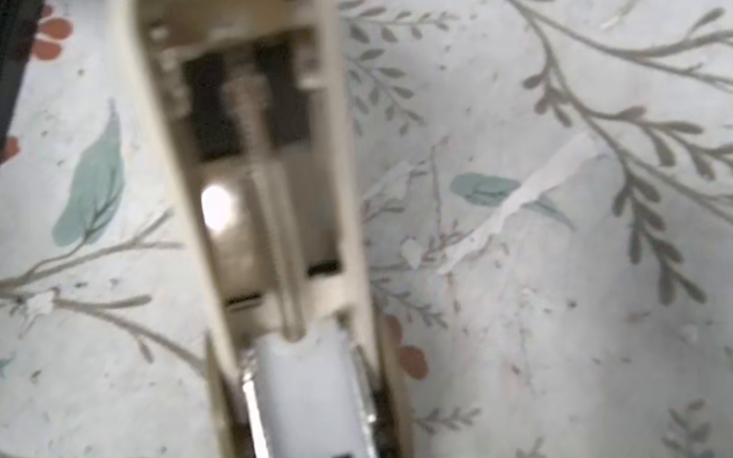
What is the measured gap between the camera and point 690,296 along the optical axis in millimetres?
120

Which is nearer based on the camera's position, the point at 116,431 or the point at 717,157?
the point at 116,431

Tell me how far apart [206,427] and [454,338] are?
4.7 cm

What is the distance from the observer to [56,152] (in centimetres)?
12.7

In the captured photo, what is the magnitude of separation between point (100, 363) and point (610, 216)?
0.328ft

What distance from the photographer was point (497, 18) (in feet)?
0.474

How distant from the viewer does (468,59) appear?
0.140 m

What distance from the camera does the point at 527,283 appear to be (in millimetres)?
120

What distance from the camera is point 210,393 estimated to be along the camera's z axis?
3.97 inches

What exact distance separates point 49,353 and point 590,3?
0.133 meters

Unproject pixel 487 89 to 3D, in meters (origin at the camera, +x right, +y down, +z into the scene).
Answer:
(0.024, -0.027, 0.137)

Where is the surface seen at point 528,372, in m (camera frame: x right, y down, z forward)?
(0.028, 0.024, 0.113)

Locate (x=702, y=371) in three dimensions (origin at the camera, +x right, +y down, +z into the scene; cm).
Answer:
(5.8, 2.4, 11.4)

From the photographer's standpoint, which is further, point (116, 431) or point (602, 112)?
point (602, 112)

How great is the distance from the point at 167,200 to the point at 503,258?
6.7 cm

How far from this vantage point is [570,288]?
0.120 meters

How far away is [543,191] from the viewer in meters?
0.128

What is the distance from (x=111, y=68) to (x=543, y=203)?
0.096m

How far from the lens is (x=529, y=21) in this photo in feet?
0.473
